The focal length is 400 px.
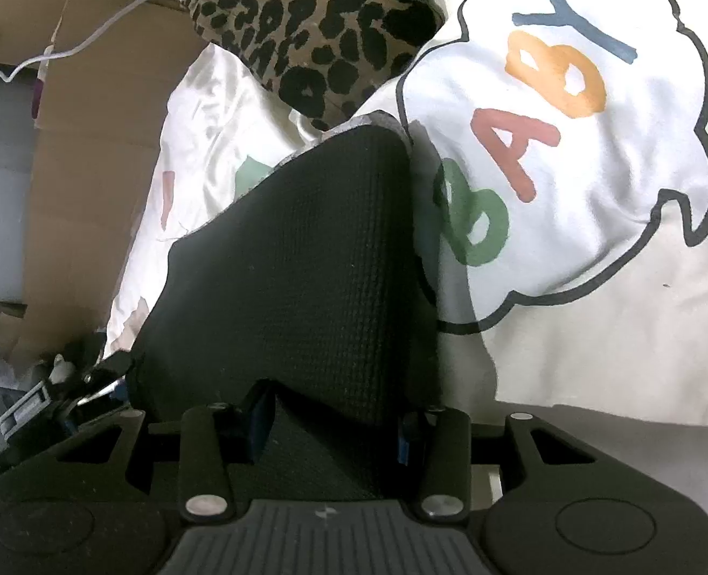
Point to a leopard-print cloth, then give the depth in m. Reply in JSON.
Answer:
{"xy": [310, 10], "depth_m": 0.183}

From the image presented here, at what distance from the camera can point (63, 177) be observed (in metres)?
0.496

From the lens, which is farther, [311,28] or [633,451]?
[311,28]

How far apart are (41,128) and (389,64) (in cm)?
52.8

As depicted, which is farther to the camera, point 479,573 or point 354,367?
point 354,367

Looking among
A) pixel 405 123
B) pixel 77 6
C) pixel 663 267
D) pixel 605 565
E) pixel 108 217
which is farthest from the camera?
pixel 108 217

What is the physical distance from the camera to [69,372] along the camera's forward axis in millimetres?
748

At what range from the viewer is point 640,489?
5.2cm

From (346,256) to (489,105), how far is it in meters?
0.088

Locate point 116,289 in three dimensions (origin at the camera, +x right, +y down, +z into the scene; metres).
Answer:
(-0.505, 0.002, 0.744)

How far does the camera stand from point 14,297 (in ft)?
2.275

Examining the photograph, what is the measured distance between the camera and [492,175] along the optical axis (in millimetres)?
144

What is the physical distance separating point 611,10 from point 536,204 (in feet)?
0.291

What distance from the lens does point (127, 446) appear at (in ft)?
0.215

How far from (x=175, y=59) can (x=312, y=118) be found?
358 millimetres

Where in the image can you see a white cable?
[102, 29]

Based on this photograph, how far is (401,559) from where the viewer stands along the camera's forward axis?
4.4cm

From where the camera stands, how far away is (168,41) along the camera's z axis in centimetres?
39.0

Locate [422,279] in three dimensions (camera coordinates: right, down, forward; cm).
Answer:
(2.8, -0.3, 16.3)
